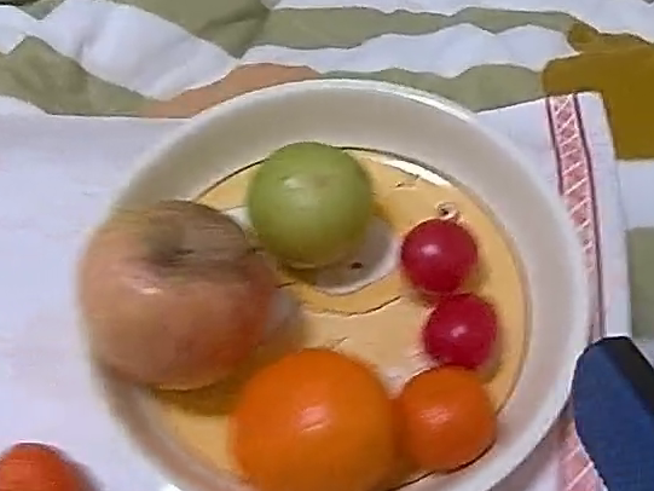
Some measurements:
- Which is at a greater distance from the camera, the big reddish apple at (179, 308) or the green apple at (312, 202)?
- the green apple
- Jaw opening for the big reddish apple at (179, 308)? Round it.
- about 7 centimeters
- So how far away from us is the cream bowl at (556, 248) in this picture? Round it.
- about 27 centimeters
